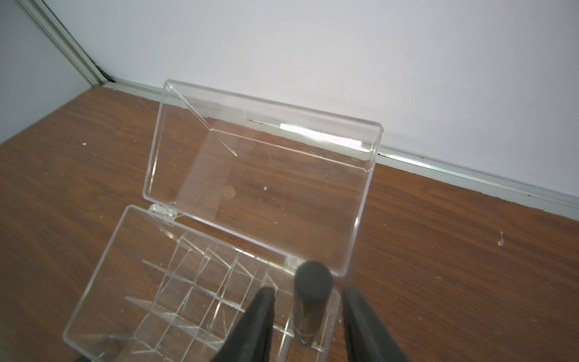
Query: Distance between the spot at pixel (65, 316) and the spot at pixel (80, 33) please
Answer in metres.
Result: approximately 0.496 meters
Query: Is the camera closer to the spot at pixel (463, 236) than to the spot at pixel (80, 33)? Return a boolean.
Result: true
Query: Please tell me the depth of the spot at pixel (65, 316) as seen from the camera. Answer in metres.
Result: approximately 0.215 meters
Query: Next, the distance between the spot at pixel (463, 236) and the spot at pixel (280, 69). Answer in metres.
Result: approximately 0.315 meters
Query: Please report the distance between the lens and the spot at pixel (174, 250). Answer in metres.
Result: approximately 0.251 meters
